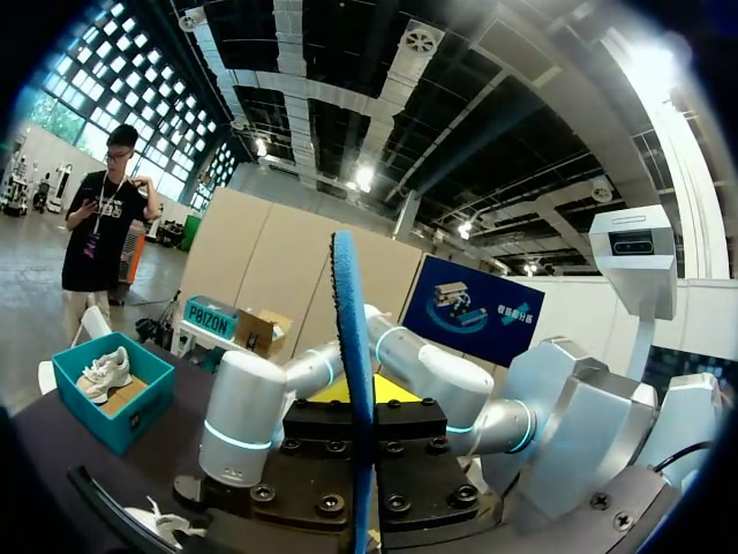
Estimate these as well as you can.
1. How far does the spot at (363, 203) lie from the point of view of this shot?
Around 858.8 centimetres.
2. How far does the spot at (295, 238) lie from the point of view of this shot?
Around 222.9 centimetres.
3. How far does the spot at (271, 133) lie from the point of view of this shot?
Around 705.6 centimetres.
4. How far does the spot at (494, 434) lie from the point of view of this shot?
Around 33.2 centimetres.
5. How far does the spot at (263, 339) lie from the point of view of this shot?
Around 146.8 centimetres.
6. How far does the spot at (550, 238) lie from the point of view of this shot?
Around 624.4 centimetres.
